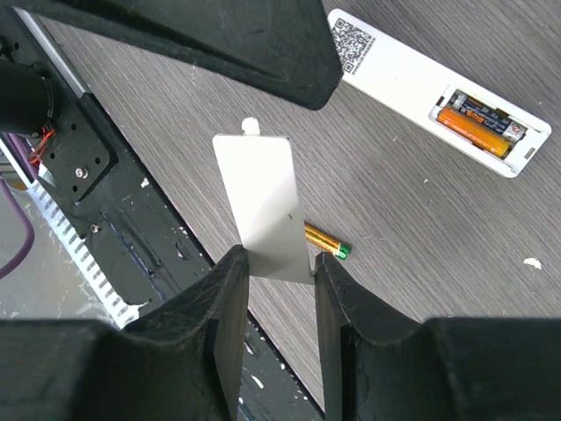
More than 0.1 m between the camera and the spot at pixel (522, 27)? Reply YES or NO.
YES
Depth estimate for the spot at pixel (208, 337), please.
0.065 m
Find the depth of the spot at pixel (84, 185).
0.355 m
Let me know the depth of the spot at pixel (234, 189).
0.119 m
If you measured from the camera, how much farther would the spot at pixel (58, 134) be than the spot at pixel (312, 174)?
0.079 m
